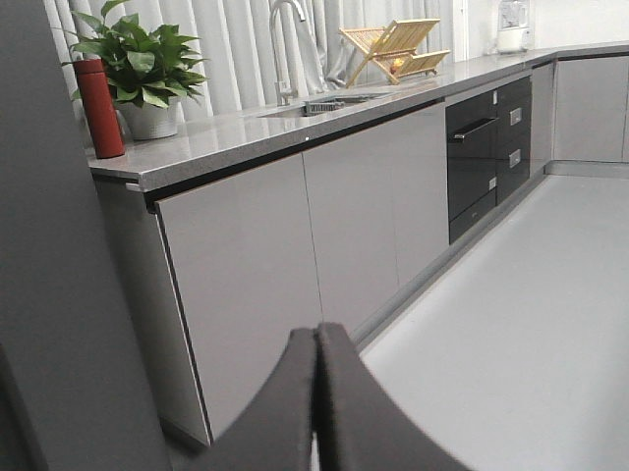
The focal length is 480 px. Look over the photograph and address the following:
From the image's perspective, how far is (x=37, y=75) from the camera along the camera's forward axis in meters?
0.789

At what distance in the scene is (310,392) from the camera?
84 millimetres

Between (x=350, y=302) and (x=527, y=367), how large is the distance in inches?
22.28

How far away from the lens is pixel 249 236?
1220mm

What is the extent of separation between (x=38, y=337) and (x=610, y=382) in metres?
1.462

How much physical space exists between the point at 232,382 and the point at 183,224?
429mm

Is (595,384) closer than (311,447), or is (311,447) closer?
(311,447)

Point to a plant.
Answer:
(148, 69)

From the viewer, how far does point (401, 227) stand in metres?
1.885

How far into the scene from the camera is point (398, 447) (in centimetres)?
6.6

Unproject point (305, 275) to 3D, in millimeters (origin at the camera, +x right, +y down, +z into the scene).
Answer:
(-18, 149, 1411)

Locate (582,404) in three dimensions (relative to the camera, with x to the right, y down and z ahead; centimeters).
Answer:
(73.3, 48.9, 132.1)

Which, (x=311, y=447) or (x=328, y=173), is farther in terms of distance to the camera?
(x=328, y=173)

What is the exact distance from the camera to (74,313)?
0.864 metres

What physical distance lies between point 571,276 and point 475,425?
3.308 ft

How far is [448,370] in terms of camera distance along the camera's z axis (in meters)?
1.470

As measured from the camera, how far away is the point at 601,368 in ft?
4.772

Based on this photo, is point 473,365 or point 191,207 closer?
point 191,207
